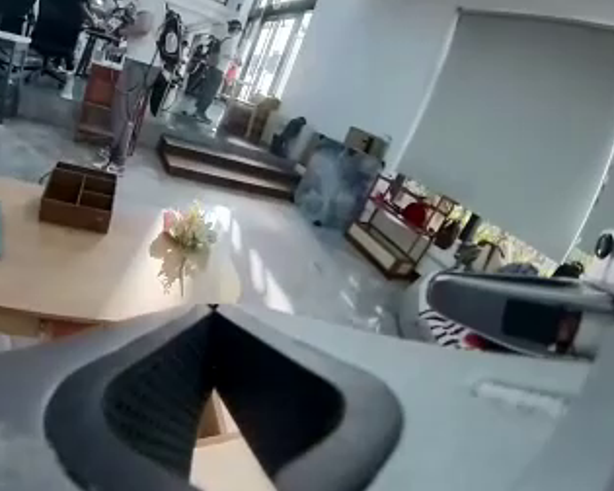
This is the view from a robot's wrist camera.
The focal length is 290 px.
The table at 20,265 sits 0.43 meters from the camera.
Pixel 110,131 sits 2.09 meters from the camera.
Pixel 73,45 sits 2.00 meters from the camera.
